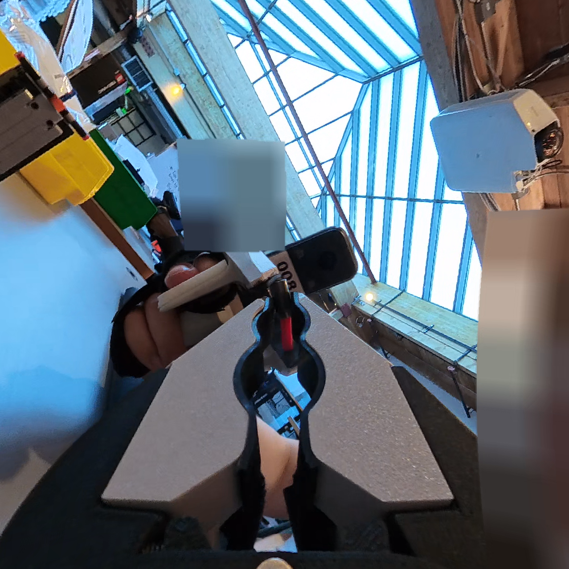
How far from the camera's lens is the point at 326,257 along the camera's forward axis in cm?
29.0

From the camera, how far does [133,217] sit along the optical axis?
3.036 ft

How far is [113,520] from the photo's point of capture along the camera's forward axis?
2.23 inches

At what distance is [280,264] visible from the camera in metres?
0.294

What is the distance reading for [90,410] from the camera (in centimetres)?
24.6

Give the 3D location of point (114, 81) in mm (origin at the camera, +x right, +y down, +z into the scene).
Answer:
(-489, -569, 1129)

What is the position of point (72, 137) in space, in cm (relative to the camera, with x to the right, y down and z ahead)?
(-29.4, -19.7, 53.6)

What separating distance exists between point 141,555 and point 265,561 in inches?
0.73

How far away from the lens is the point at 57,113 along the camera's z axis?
0.353m

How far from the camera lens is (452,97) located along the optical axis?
8.759 feet

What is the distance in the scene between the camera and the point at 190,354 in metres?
0.099

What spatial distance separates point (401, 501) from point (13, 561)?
6.4cm

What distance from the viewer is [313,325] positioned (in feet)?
0.365

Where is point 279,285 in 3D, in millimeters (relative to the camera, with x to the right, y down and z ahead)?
(-2, 2, 141)
